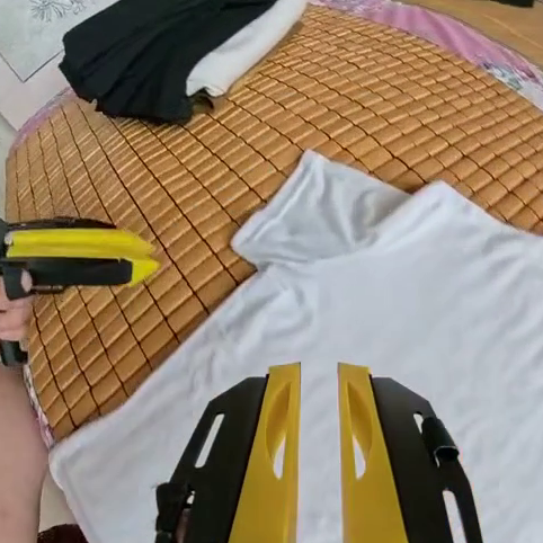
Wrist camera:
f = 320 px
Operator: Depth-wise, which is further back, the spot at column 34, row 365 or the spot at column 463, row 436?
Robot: The spot at column 34, row 365
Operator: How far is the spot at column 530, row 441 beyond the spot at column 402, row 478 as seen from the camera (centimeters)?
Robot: 11cm
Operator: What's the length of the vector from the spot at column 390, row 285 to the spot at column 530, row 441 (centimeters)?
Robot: 17cm
